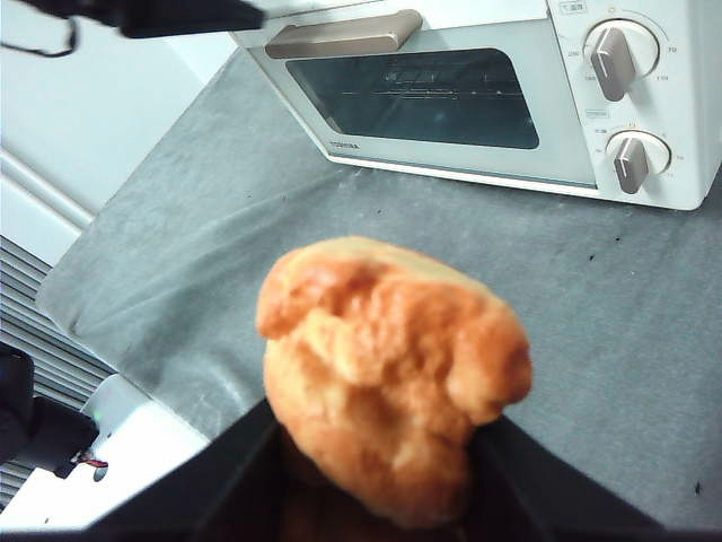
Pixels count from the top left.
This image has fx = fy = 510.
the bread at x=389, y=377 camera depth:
0.081 m
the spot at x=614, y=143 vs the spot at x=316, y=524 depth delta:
0.221 m
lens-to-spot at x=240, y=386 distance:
0.468 m
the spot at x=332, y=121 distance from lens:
0.507 m
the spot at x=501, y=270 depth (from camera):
0.404 m
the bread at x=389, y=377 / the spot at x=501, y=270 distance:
0.339 m
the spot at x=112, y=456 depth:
0.497 m
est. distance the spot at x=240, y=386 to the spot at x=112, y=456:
0.154 m
